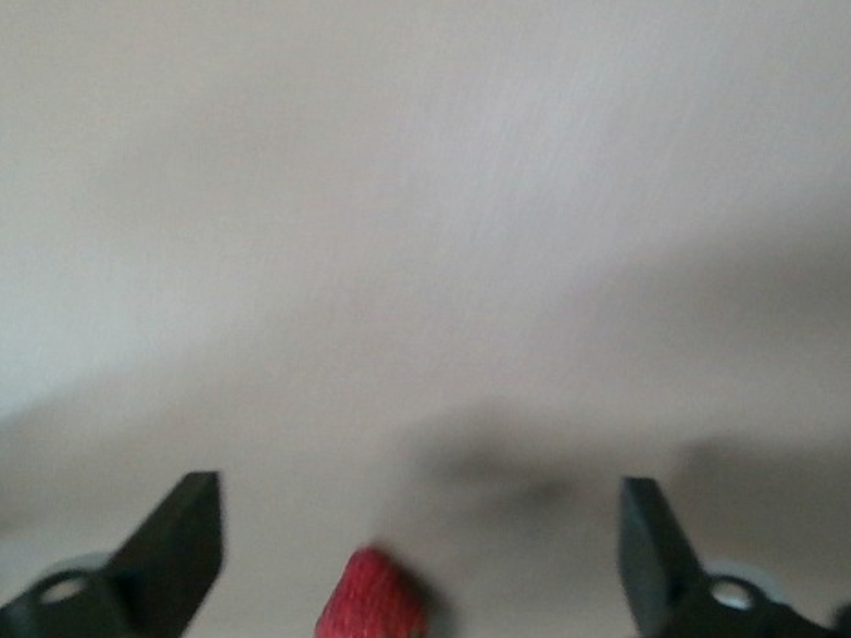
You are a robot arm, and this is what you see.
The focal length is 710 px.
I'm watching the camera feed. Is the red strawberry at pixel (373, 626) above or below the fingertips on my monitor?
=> below
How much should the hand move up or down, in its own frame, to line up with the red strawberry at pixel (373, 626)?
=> 0.060 meters down
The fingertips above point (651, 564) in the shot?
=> yes
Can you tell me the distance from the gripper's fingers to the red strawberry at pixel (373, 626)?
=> 0.073 meters
